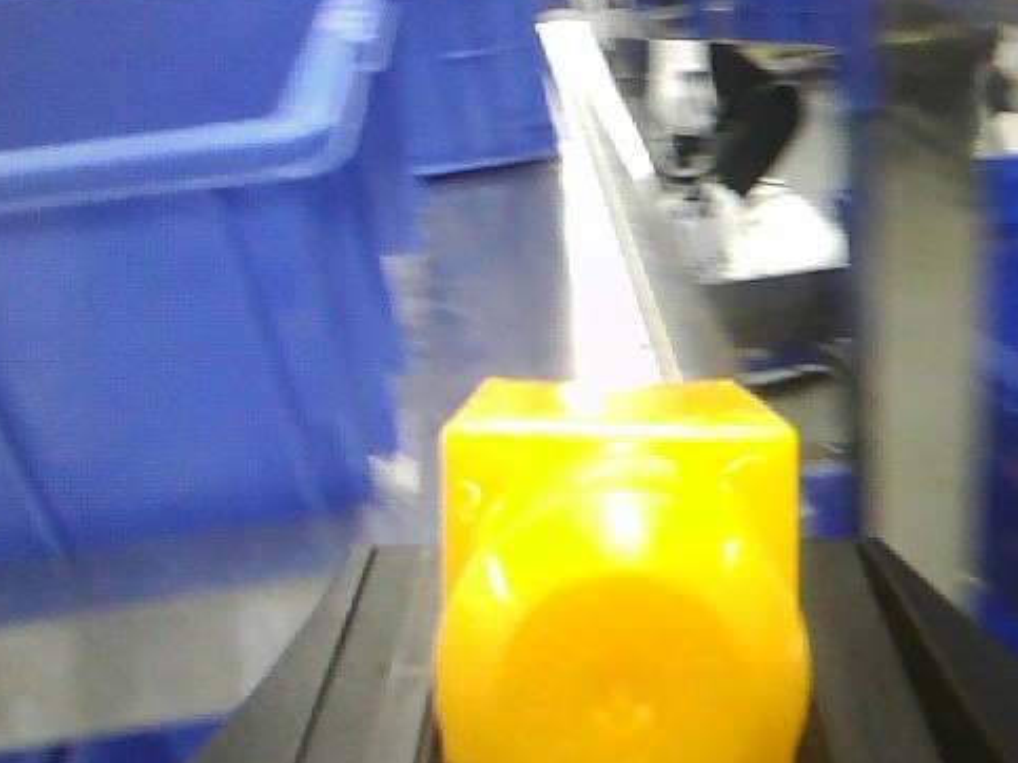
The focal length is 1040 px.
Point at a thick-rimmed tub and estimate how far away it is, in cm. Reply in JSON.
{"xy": [154, 249], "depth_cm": 37.0}
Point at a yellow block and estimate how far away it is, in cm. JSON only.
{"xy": [620, 608], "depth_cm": 7.8}
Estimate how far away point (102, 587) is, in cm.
40.7
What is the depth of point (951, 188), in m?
0.395
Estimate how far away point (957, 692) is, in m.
0.081
